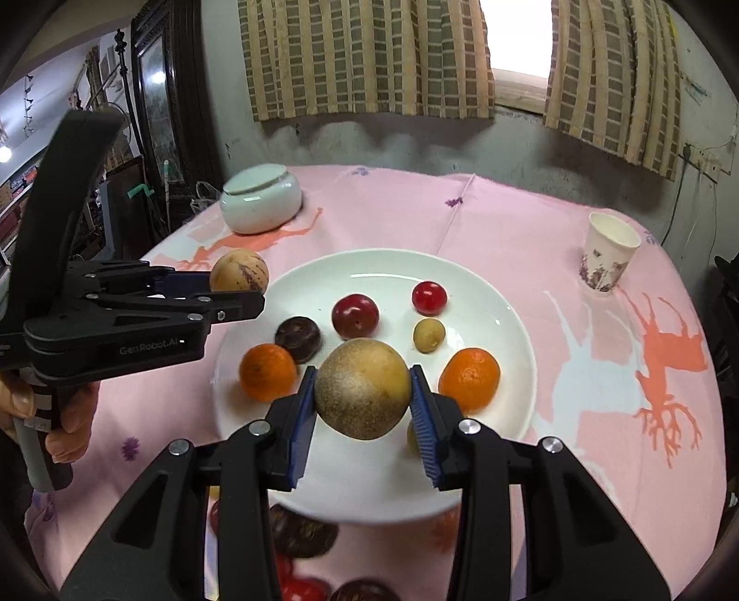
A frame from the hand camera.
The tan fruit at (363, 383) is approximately 37 mm in width.
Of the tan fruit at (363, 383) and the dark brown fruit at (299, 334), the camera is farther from the dark brown fruit.
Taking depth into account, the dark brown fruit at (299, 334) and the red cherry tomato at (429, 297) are 120 mm apart.
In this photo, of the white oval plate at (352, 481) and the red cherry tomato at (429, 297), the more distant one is the red cherry tomato.
